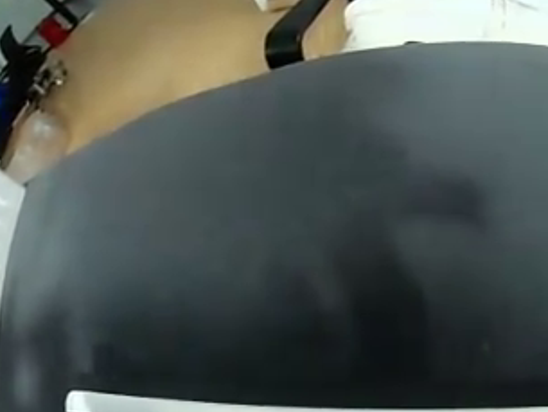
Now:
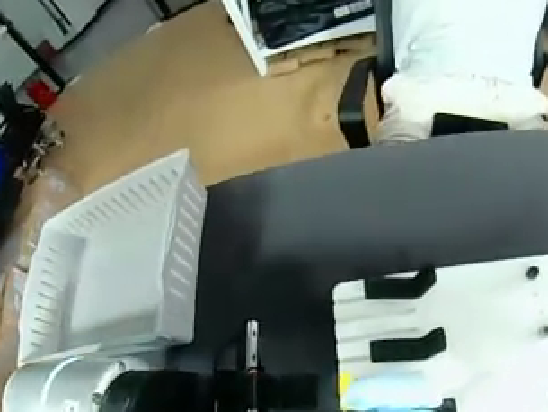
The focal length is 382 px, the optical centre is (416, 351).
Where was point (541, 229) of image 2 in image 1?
[481, 307]
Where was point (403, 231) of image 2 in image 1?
[164, 285]
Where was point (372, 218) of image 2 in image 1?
[133, 252]
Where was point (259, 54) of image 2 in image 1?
out of view
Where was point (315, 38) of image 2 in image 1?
out of view
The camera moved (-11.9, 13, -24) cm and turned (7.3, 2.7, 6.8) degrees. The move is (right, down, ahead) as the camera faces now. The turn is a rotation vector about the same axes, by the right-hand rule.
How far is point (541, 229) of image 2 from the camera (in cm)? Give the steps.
Same point in image 1: (481, 307)
Lens distortion: too large to triangulate
Depth: about 38.0 cm
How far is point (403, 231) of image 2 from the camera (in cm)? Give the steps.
Same point in image 1: (164, 285)
Lens distortion: too large to triangulate
Depth: about 39.1 cm
